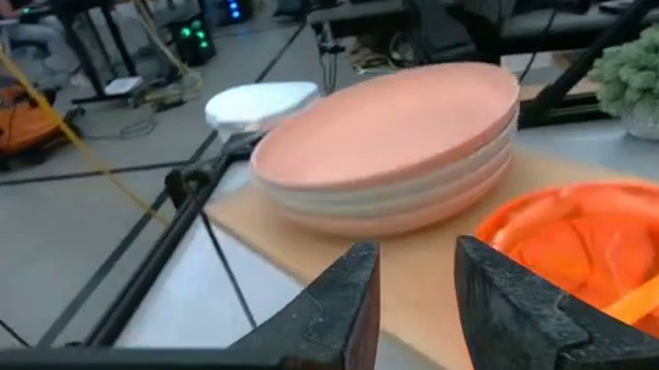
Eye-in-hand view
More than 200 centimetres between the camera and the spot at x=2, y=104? Yes
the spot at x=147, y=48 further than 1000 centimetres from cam No
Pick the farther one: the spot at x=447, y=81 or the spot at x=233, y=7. The spot at x=233, y=7 sits farther back.
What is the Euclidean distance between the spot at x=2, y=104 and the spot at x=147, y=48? approx 138 centimetres
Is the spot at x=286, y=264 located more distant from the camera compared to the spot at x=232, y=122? No
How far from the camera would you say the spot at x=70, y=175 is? Roughly 295 centimetres.
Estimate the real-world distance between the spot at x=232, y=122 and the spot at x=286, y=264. Roughly 143 centimetres.
